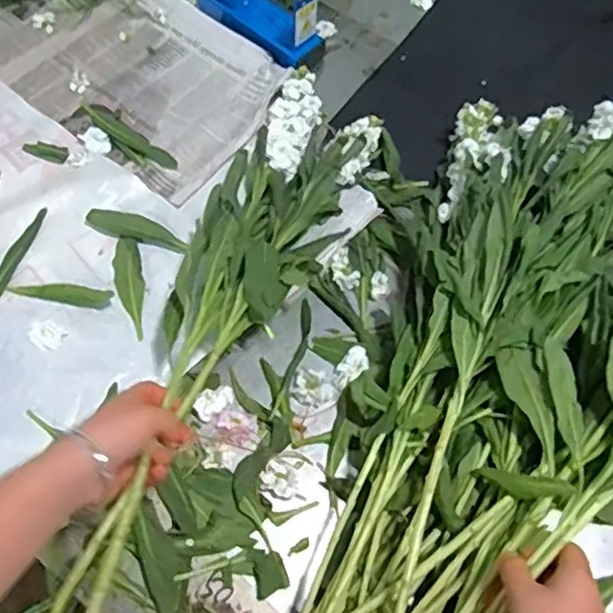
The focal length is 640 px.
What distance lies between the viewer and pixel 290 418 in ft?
2.182

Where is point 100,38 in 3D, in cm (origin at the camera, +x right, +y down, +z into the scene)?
(-29.6, -38.4, 90.3)

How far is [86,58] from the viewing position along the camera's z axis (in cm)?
88.3

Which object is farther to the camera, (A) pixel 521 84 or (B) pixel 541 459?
(A) pixel 521 84

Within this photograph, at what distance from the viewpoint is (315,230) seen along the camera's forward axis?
765 mm

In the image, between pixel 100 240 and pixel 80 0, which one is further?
pixel 80 0

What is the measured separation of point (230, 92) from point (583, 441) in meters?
0.608

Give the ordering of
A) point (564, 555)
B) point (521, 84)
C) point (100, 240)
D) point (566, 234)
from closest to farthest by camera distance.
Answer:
point (564, 555) → point (566, 234) → point (100, 240) → point (521, 84)

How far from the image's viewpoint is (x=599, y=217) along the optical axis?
2.165 ft

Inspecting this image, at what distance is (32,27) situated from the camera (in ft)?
2.956

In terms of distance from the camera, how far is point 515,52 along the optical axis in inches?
36.77

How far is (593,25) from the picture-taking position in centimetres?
94.7

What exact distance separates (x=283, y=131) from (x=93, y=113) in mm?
256

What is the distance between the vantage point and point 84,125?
823 mm

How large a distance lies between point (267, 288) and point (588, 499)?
0.342m

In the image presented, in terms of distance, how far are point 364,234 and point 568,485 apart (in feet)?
1.157

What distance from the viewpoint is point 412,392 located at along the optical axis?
0.616m

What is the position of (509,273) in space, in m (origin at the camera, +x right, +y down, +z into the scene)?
(0.199, -0.032, 0.636)

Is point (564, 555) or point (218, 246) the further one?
point (218, 246)

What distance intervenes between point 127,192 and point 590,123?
21.59 inches

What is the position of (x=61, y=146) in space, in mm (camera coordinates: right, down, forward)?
(-312, -205, 806)

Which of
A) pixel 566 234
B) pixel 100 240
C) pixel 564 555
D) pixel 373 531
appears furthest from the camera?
pixel 100 240

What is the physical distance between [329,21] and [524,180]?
42.4 centimetres
